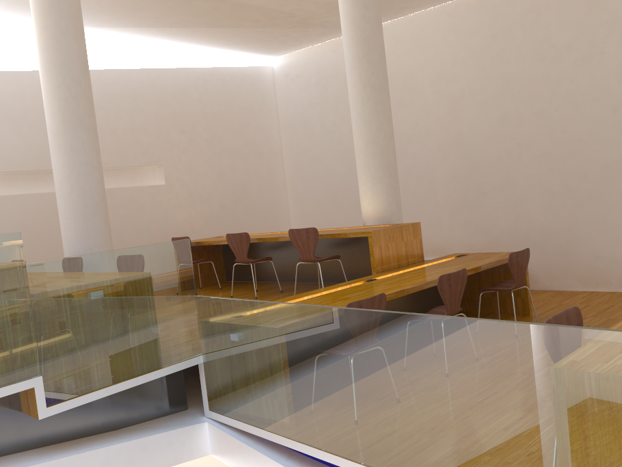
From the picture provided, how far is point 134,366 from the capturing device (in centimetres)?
359

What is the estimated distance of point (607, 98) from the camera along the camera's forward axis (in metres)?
6.26

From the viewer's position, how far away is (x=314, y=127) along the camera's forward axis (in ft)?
29.9

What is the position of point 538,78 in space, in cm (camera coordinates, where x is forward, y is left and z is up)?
(672, -250, 170)

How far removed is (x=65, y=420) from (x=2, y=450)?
37cm

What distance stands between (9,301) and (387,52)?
20.5 ft

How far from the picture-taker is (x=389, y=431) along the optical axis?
2.78m

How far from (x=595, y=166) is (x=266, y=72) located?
16.8ft

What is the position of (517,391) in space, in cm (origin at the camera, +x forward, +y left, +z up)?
(226, -76, -59)

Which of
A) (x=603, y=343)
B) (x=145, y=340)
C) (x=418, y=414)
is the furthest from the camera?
(x=145, y=340)

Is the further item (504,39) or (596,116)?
(504,39)

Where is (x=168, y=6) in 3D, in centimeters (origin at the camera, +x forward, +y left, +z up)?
(661, 156, 248)

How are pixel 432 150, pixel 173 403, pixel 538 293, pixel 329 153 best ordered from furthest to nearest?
1. pixel 329 153
2. pixel 432 150
3. pixel 538 293
4. pixel 173 403

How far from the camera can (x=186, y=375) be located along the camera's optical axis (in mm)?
4901

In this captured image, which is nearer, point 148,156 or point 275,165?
point 148,156

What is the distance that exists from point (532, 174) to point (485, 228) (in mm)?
858

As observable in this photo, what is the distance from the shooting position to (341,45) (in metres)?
8.57

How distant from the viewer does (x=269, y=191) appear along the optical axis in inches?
371

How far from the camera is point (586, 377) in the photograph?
2.06 metres

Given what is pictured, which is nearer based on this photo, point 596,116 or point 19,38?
point 596,116

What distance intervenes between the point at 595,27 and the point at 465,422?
528 cm

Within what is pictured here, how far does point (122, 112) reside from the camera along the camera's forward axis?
25.2 feet

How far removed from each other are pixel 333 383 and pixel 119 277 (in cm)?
143
